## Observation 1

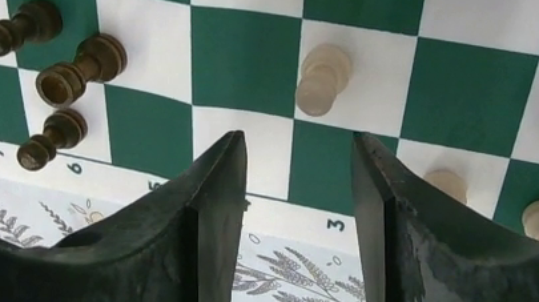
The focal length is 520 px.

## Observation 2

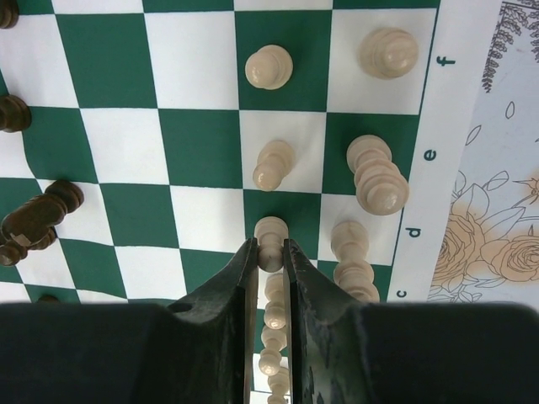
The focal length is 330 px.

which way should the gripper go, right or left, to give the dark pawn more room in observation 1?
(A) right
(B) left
(A)
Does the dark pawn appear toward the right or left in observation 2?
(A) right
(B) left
(B)
